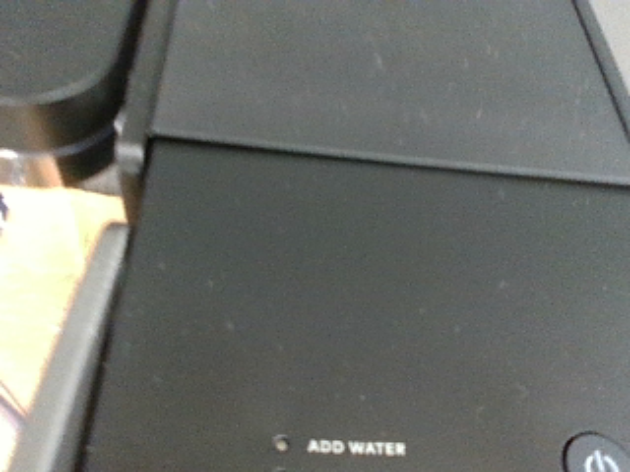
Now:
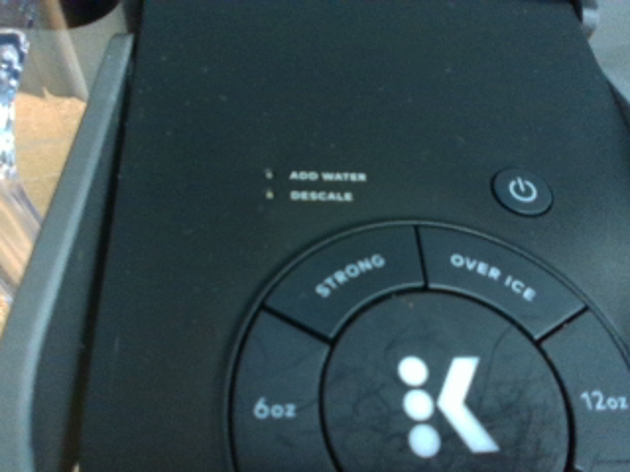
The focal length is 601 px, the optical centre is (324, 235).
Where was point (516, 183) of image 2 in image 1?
[594, 459]
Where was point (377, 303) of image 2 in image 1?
out of view
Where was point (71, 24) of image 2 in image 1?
[67, 183]
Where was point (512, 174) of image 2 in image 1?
[589, 443]
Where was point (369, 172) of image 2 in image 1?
[409, 440]
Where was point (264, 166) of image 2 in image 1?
[276, 431]
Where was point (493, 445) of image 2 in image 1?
out of view
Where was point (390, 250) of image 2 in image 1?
out of view
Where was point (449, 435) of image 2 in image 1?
out of view
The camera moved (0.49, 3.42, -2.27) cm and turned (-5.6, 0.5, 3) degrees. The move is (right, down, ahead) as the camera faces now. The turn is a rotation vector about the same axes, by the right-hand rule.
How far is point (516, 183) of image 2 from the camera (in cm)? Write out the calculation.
In image 1: (594, 459)
Lens distortion: small
Without the rotation = (594, 459) rotated by (5.6, -0.5, -3) degrees = (589, 380)
Shift in y = 380 - 183 = 197 px
Pixels from centre = 380 - 235 = 145 px
Depth = (focal length * move down - pixels from centre * move ahead) / shift = (601 * 3.42 - 145 * (-2.27)) / 197 = (2055.42 - (-329.15)) / 197 = 2384.57 / 197 = 12.1 cm
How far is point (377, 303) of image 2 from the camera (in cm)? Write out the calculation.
In image 1: out of view, so can't triangulate
Depth by eye ≈ 10.3 cm
